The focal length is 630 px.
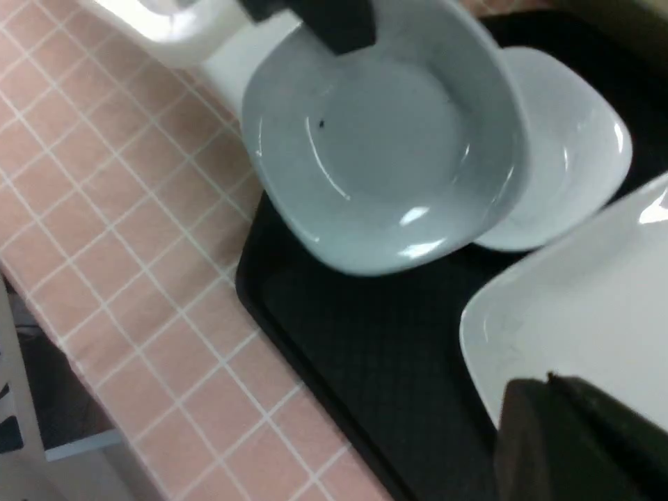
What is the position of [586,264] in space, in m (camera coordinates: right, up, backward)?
(0.156, -0.009, -0.396)

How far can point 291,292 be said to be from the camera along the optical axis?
1.416ft

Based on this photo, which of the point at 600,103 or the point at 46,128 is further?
the point at 46,128

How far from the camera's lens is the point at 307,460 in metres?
0.396

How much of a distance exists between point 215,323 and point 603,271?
255mm

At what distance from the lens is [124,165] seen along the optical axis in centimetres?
50.0

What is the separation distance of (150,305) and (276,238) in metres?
0.105

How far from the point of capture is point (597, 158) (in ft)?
1.315

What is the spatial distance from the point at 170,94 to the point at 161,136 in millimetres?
38

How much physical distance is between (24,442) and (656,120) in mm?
623

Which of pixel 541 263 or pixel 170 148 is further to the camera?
pixel 170 148

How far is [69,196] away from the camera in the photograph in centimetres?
50.0

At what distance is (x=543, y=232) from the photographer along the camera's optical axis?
0.397m

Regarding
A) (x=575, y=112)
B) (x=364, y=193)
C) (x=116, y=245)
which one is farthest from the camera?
(x=116, y=245)

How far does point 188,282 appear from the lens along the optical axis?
0.454 meters

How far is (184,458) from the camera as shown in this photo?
41.0 centimetres

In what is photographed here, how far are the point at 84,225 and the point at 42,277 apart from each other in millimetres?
50

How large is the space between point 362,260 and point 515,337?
0.119m

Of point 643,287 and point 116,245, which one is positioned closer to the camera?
point 643,287

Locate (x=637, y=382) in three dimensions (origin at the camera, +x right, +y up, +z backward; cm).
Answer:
(17.5, -7.6, -37.0)

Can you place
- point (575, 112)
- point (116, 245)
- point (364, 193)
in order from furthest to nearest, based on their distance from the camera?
point (116, 245) → point (575, 112) → point (364, 193)

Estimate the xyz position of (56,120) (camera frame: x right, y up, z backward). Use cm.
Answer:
(-23.3, 11.0, -52.8)

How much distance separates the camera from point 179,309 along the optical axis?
17.64 inches
